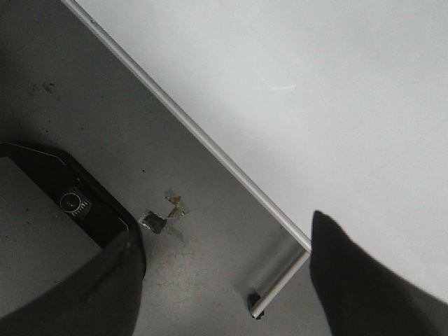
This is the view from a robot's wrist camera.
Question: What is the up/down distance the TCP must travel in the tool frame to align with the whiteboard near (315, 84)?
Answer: up: 23mm

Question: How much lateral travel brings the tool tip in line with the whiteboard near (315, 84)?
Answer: right: 84mm

